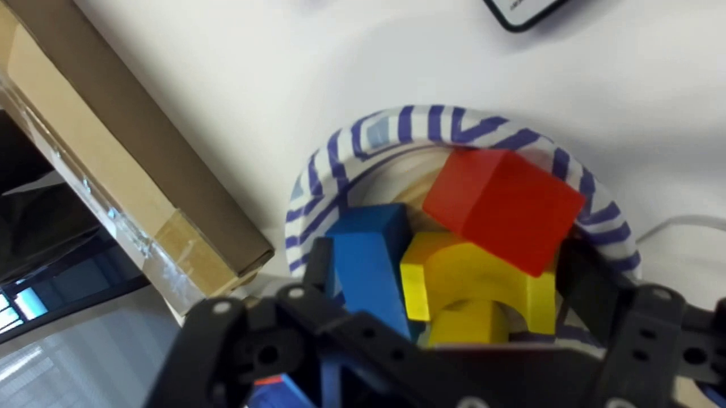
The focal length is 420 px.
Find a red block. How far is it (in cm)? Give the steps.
Pixel: (497, 200)
Edges: (479, 246), (527, 161)
Apparent span = sqrt((527 - 479)^2 + (246 - 161)^2) = 98 px
Real span: about 3.1 cm
Distance = focal length * real span / apparent span = 420 * 3.1 / 98 = 13.3 cm
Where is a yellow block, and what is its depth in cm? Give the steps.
Pixel: (452, 272)
Edges: (401, 273), (554, 289)
Apparent span = sqrt((554 - 401)^2 + (289 - 273)^2) = 154 px
Real span: about 6.0 cm
Distance = focal length * real span / apparent span = 420 * 6.0 / 154 = 16.4 cm
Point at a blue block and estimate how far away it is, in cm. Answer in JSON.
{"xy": [371, 236], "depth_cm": 18.5}
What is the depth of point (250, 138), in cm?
26.8
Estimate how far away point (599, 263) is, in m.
0.137
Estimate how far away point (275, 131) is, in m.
0.252
